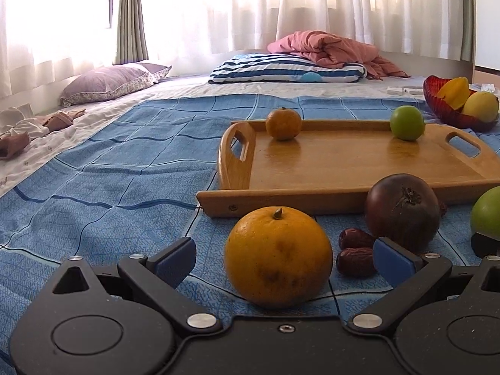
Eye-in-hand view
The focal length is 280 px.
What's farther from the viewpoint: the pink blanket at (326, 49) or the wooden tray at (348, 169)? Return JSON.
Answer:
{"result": "pink blanket"}
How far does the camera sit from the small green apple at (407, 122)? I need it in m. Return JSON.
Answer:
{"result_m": 0.420}
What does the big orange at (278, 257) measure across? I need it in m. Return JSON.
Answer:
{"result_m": 0.063}
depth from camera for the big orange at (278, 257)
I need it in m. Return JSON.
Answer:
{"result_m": 0.143}
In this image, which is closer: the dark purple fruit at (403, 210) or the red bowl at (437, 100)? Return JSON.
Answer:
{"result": "dark purple fruit"}
